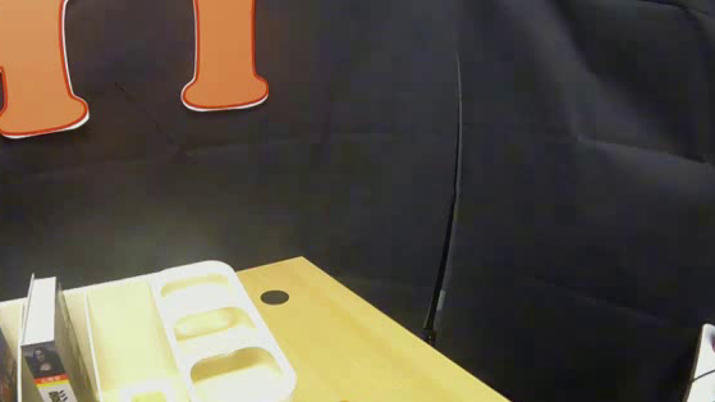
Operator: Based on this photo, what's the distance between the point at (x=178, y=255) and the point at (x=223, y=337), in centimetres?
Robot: About 39.5 centimetres
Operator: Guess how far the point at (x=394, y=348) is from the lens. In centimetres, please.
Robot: About 65.4 centimetres
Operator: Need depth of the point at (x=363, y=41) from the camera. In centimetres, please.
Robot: About 81.6 centimetres
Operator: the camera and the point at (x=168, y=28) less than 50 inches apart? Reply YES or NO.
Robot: YES
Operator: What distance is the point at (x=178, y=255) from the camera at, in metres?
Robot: About 0.742 metres
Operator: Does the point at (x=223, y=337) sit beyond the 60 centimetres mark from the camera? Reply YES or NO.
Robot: NO
